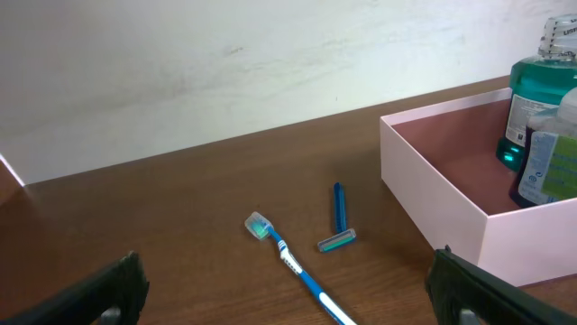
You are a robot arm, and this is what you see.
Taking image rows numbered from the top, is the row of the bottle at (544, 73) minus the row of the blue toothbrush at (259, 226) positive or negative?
negative
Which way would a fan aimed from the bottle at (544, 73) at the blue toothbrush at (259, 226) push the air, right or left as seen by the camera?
left
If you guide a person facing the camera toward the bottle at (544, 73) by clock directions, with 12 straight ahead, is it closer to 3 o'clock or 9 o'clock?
9 o'clock
